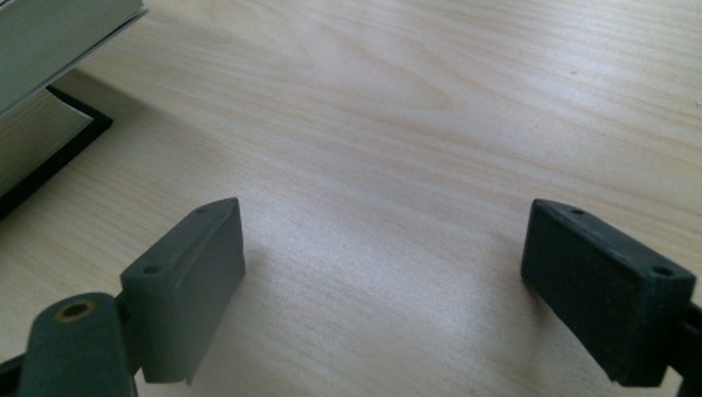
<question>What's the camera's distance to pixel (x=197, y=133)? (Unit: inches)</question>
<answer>5.1 inches</answer>
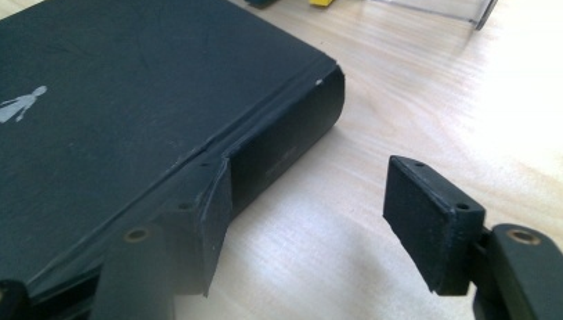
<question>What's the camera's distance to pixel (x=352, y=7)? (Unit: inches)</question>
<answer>8.5 inches</answer>
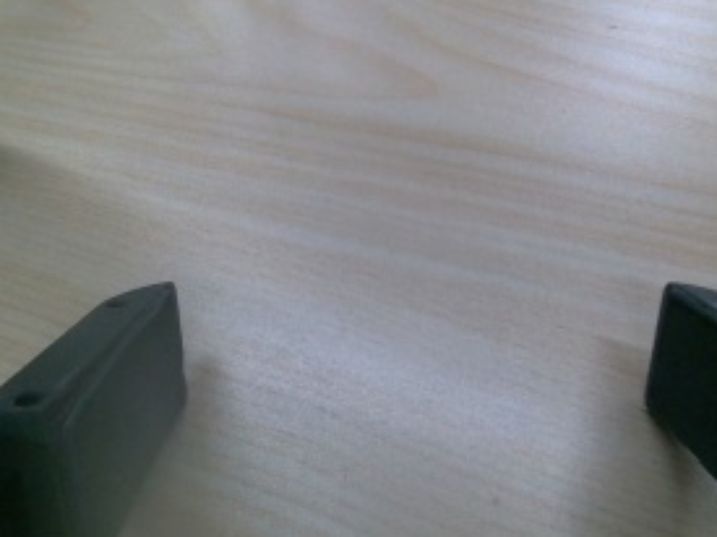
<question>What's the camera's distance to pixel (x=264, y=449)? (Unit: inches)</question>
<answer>3.9 inches</answer>
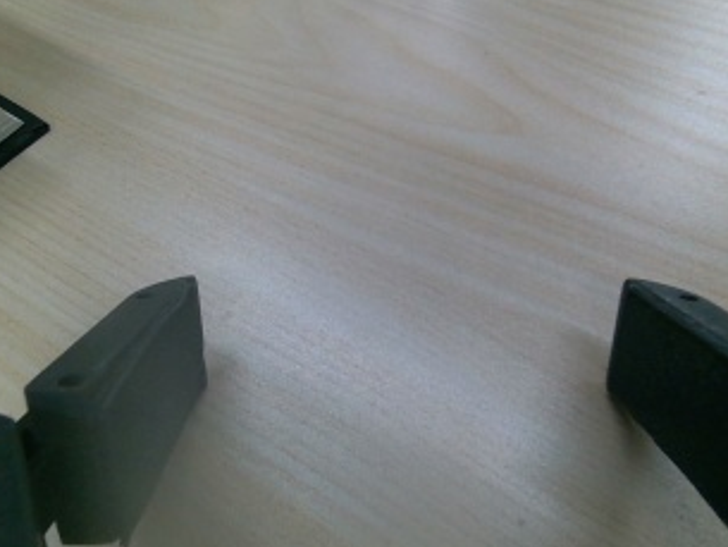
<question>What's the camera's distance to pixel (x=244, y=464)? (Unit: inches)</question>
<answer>3.8 inches</answer>
